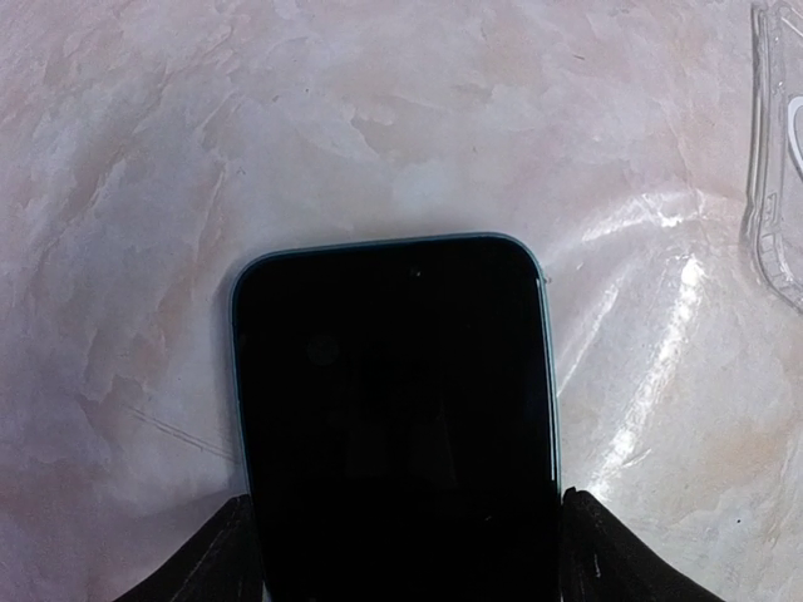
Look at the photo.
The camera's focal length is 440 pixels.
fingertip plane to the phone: 1.7 centimetres
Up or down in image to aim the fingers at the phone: up
